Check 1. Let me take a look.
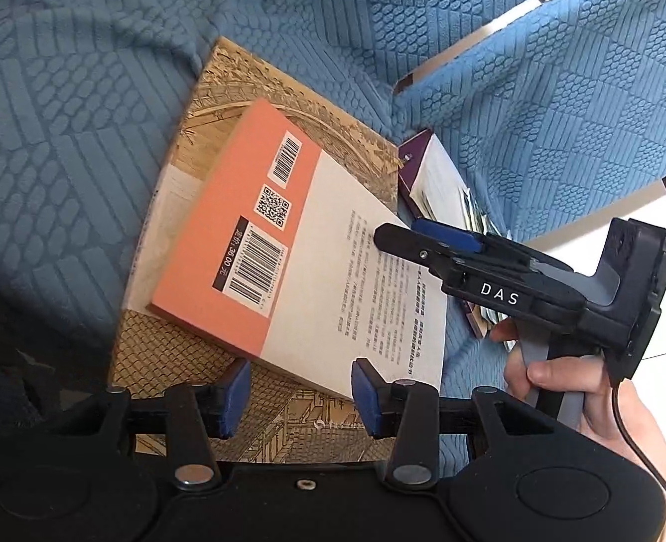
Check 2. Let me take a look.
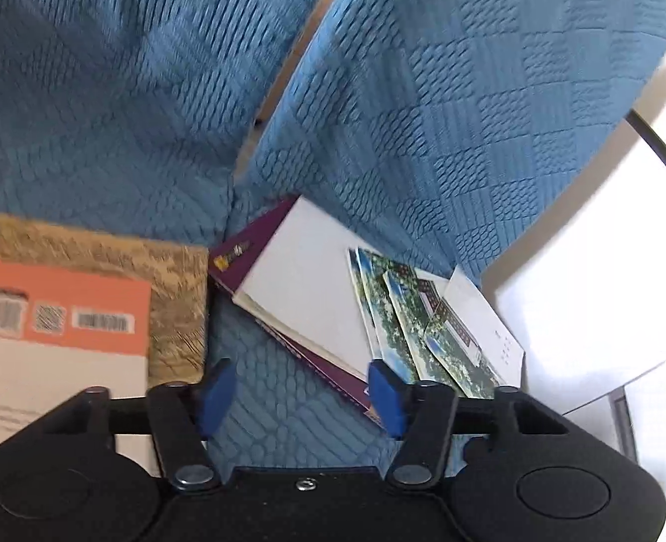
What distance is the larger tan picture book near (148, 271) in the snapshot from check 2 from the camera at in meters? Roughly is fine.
0.27 m
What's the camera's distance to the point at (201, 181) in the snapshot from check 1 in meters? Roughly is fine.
0.19 m
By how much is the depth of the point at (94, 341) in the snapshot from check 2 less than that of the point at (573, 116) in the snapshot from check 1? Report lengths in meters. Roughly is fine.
0.19 m
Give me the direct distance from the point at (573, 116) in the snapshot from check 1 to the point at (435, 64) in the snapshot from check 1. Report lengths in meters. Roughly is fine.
0.21 m
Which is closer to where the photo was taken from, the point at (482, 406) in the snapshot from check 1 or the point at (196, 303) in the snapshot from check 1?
the point at (482, 406) in the snapshot from check 1
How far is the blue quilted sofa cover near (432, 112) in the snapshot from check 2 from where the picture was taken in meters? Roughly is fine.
0.38 m
